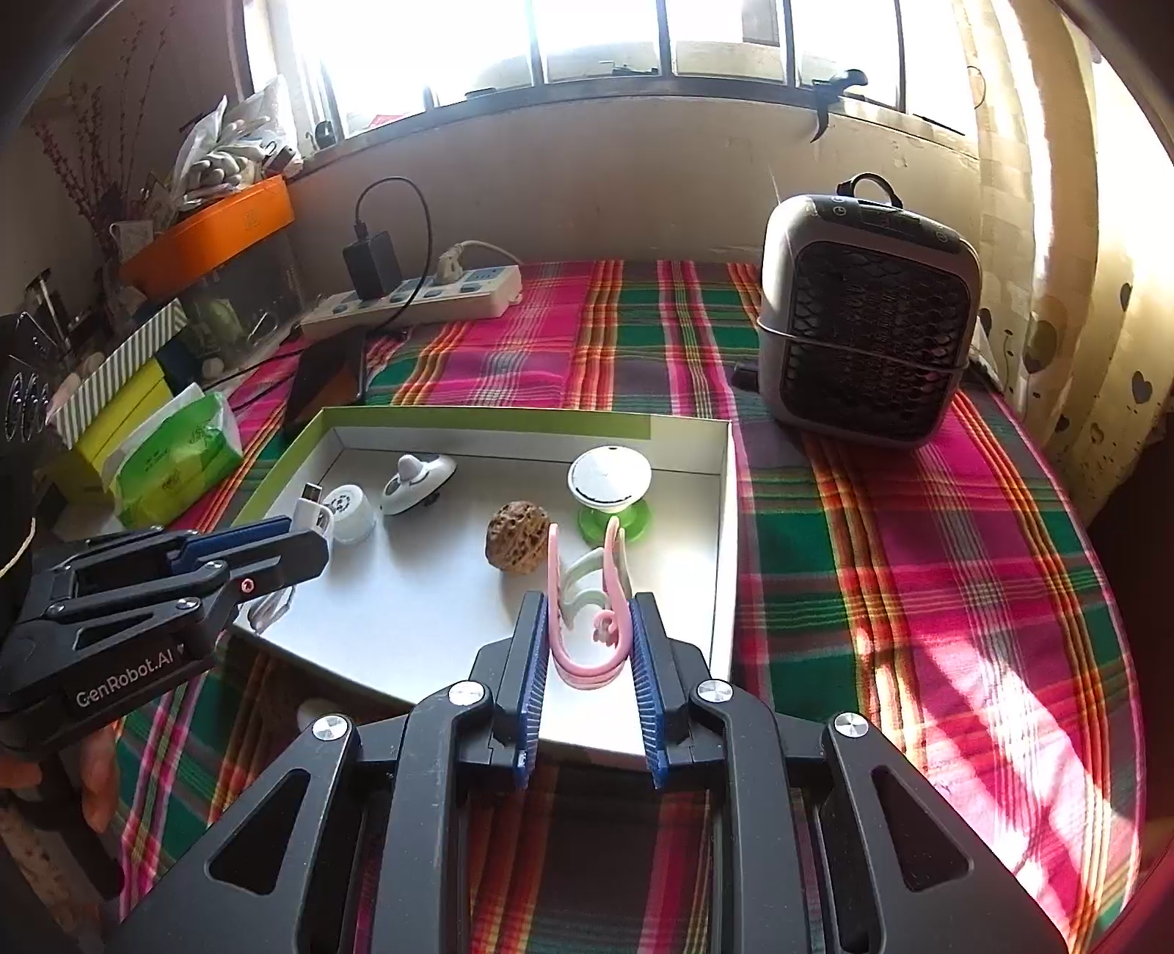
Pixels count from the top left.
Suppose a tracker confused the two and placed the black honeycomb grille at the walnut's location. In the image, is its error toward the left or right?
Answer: left
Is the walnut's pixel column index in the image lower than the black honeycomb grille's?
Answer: yes
